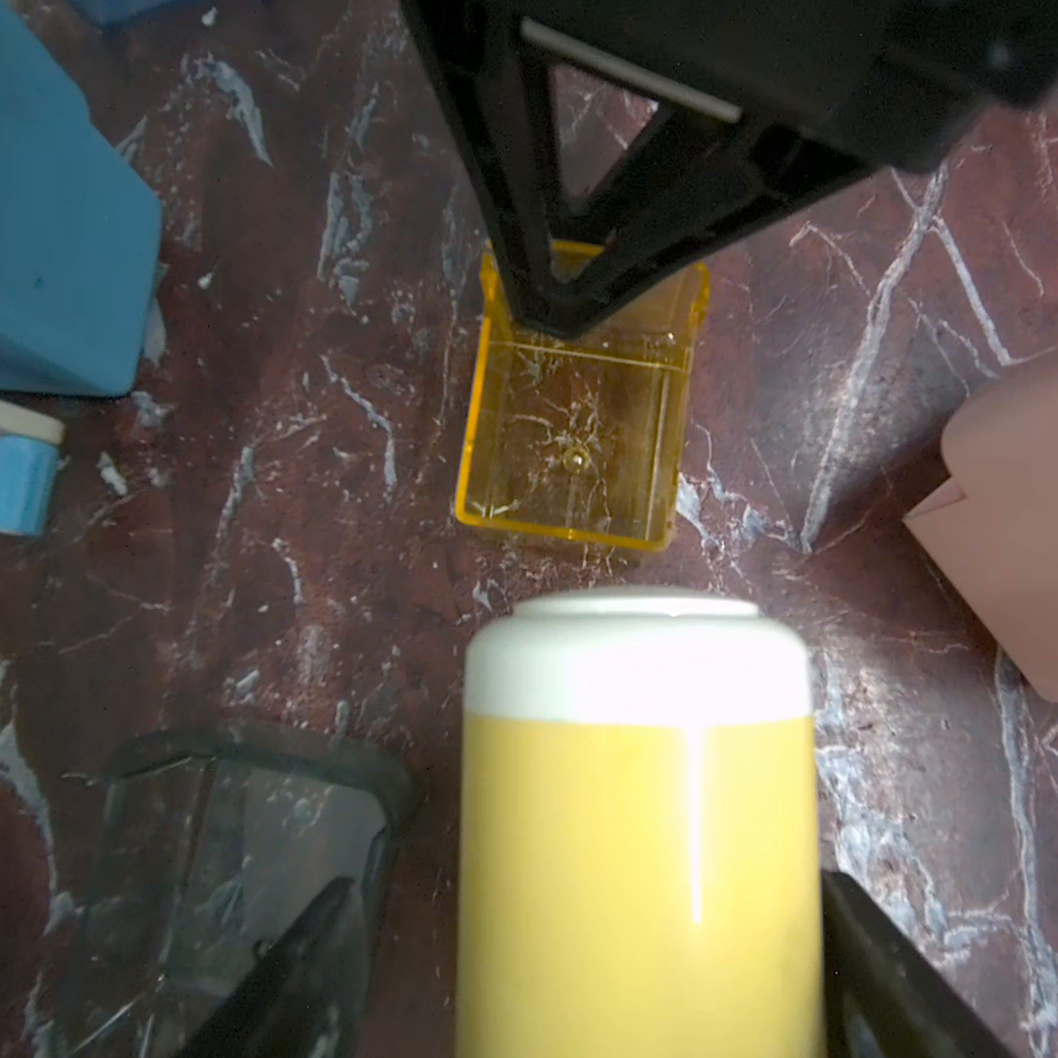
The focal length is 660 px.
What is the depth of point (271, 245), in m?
0.174
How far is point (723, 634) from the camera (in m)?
0.076
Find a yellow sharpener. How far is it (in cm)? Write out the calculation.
Pixel: (580, 407)
Endpoints: (473, 386), (687, 409)
Size in pixels = √((687 - 473)² + (409 - 386)²) = 215 px
Physical size ≈ 5.4 cm
Depth = focal length · physical size / size in pixels = 660 · 5.4 / 215 = 16.6 cm
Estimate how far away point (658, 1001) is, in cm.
6.8
